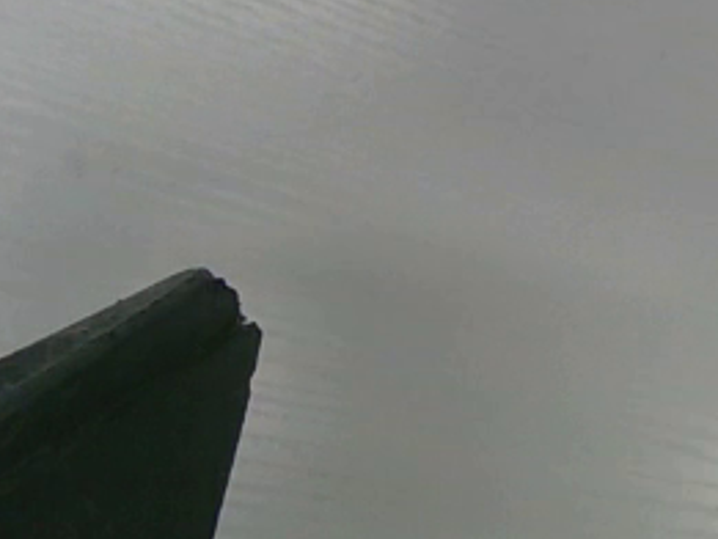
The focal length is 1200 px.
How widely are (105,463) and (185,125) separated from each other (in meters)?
0.17

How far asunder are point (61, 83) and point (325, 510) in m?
0.12

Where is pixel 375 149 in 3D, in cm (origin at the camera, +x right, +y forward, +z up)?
(0.5, 29.3, 2.9)

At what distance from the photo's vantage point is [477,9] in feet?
0.95

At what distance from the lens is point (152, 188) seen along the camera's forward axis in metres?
0.28

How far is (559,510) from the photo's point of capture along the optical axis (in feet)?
1.05

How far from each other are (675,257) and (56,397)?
0.23 metres

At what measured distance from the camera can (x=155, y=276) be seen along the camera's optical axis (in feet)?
0.95

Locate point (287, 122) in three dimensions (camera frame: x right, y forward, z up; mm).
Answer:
(-15, 287, 35)

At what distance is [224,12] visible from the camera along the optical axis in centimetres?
28.0

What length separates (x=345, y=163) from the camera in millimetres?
292

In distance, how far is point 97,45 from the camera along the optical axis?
27.6cm

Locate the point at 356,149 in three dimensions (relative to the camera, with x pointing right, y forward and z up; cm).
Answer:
(0.0, 29.2, 2.9)

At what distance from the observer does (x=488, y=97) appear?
296mm

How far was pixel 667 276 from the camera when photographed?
314mm
